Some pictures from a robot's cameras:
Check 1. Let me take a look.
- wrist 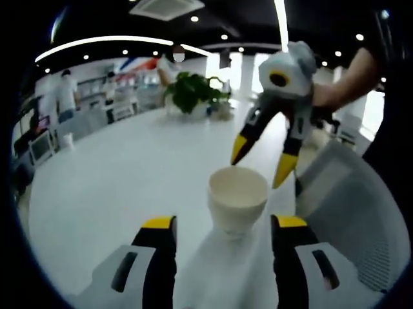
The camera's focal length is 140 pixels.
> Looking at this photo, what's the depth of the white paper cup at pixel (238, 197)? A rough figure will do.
17 centimetres
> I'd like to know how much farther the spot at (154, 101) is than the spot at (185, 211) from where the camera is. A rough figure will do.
228 centimetres
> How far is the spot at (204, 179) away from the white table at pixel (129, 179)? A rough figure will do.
21 centimetres
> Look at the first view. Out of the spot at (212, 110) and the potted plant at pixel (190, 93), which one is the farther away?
The spot at (212, 110)
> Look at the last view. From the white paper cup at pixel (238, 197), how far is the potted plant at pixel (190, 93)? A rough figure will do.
68 centimetres
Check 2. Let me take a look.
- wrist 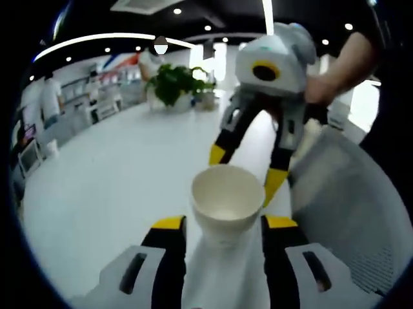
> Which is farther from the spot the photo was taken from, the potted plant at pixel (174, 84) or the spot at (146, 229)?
The potted plant at pixel (174, 84)
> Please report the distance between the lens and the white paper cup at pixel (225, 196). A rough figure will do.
15 centimetres
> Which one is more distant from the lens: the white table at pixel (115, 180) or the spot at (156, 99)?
The spot at (156, 99)
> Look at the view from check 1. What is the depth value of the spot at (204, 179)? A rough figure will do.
33 centimetres
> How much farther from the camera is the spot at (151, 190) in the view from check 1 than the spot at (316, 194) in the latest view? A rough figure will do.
5 centimetres
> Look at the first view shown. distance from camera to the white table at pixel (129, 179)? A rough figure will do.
30 centimetres
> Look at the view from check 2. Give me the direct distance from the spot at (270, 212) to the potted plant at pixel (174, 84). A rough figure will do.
69 centimetres
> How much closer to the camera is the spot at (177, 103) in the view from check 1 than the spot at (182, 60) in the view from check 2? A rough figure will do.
350 centimetres
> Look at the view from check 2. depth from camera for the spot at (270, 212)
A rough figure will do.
23 centimetres
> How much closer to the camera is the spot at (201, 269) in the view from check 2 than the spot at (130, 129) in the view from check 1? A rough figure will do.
53 centimetres
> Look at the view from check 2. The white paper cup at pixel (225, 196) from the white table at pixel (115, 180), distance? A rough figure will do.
29 centimetres
